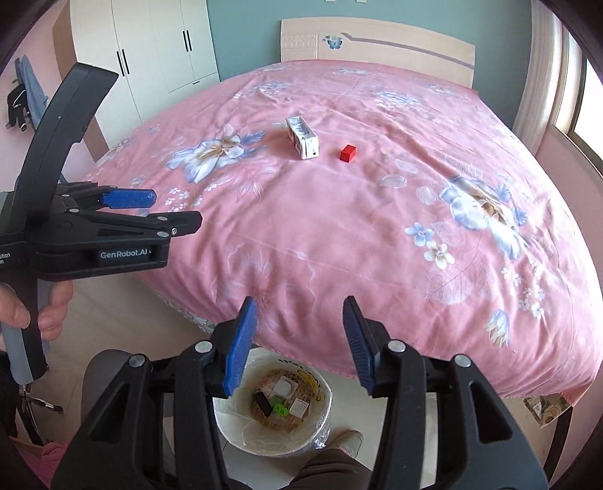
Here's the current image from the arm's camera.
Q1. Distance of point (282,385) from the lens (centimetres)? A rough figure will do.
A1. 59cm

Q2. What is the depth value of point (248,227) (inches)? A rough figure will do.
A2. 13in

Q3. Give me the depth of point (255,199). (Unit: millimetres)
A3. 364mm

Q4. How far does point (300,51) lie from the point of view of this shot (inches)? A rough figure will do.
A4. 63in

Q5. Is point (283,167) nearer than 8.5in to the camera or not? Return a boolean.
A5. False

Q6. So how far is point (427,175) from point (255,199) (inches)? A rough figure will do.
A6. 13in

